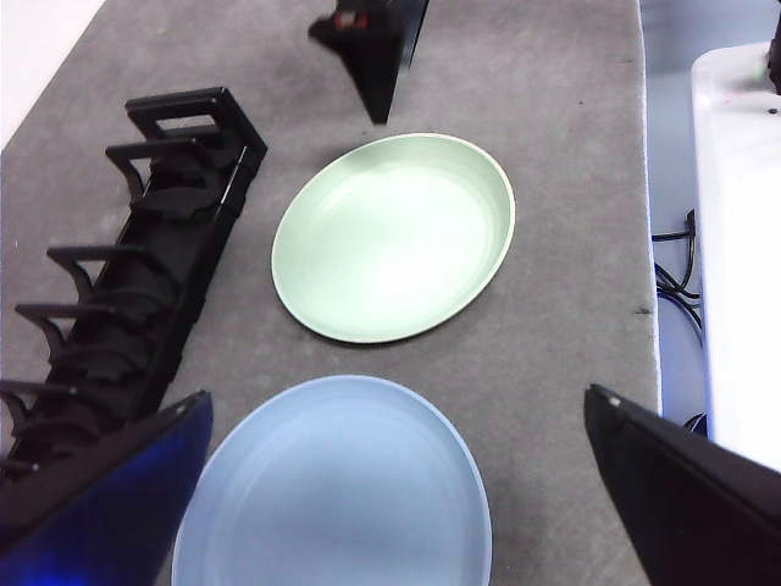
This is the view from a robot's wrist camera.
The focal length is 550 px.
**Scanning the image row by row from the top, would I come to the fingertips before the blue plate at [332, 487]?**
yes

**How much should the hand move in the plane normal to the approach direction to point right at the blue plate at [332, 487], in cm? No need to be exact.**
4 centimeters to the left / 17 centimeters down

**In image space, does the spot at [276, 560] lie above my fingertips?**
no

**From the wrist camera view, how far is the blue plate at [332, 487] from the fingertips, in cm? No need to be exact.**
approx 25 centimeters

